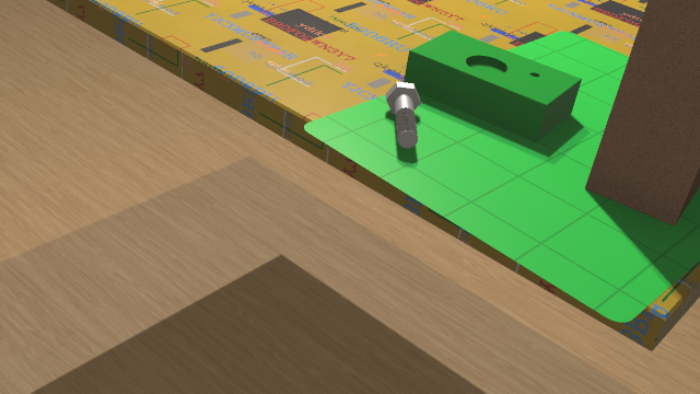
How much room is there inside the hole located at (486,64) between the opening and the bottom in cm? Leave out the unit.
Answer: 0.7
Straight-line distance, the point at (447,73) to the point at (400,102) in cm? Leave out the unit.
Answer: 6.3
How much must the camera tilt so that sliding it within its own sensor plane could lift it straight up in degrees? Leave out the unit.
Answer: 33
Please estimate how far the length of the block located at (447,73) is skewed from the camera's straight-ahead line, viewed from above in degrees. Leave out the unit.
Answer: 59
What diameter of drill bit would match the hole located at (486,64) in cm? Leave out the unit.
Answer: 3.6
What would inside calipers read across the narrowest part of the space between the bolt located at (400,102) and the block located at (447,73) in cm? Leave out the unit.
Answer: 3.0
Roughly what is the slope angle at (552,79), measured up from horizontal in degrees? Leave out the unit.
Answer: 0
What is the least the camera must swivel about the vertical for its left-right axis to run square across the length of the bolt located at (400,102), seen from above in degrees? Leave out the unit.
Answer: 5
